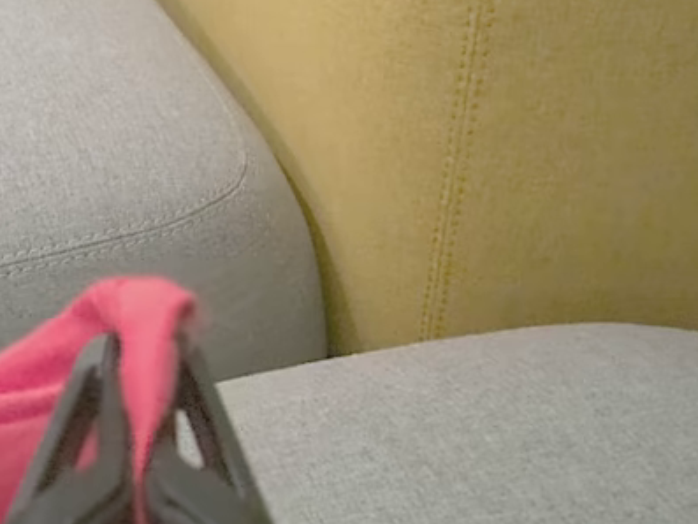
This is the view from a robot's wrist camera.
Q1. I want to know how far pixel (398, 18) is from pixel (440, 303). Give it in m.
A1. 0.143

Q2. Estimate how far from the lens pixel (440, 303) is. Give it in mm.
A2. 458

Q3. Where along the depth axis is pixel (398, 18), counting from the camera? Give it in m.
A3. 0.397

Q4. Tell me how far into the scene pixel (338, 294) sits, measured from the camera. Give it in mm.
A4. 510

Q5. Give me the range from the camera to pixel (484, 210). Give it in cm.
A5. 42.6

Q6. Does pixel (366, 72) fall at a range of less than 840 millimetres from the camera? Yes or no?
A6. Yes.

